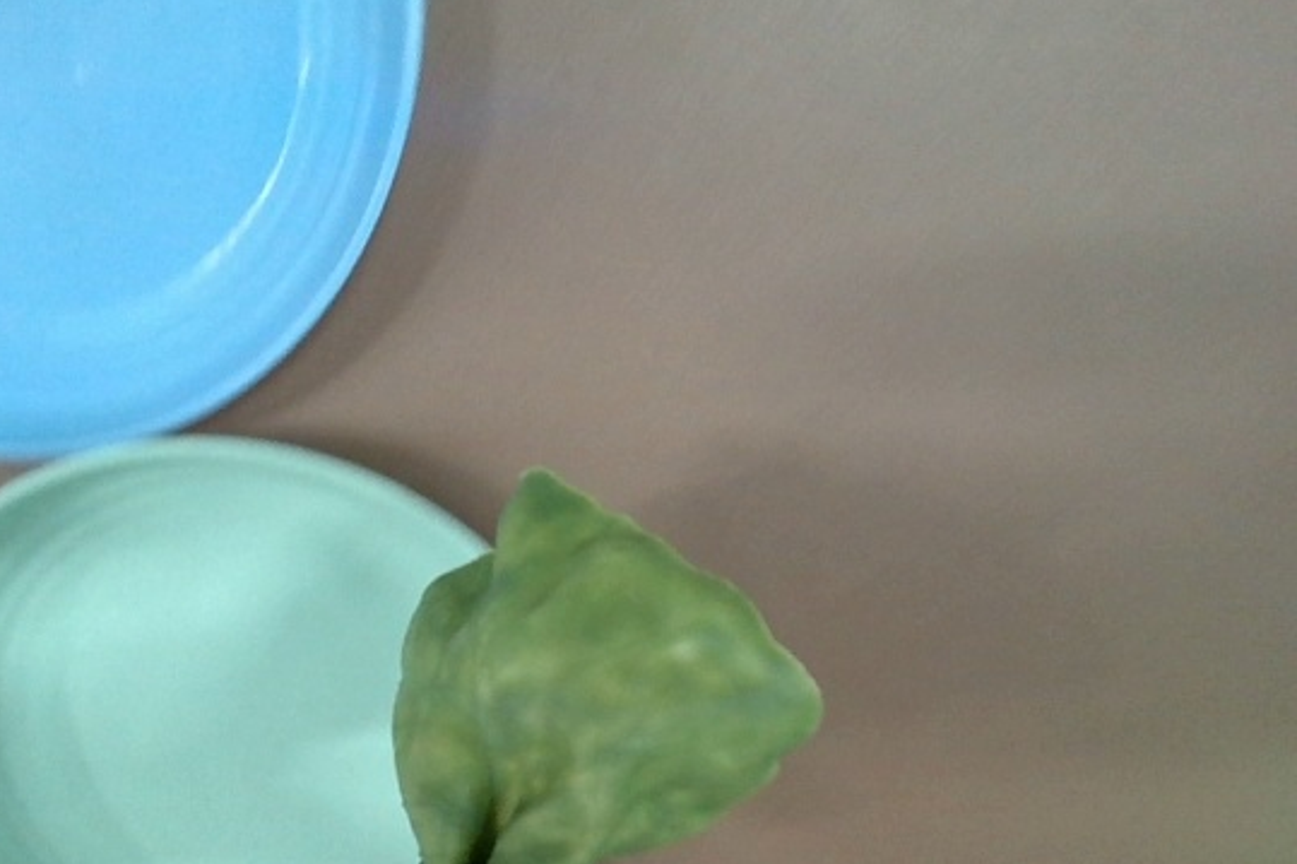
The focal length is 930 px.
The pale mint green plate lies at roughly 10.5 in from the camera.
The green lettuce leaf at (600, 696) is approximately 2.4 in in width.
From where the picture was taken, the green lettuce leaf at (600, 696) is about 5.6 in away.
